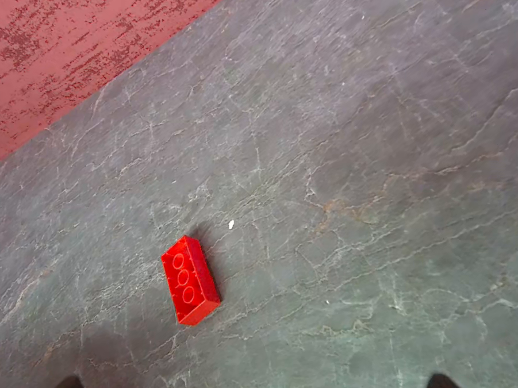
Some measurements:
In this picture, how far from the camera is the red lego brick near x=191, y=286?
A. 700 millimeters
B. 321 millimeters
C. 3333 millimeters
D. 1527 millimeters
-> B
Estimate the actual length of the red lego brick near x=191, y=286.
A. 18 millimeters
B. 69 millimeters
C. 133 millimeters
D. 36 millimeters
-> B
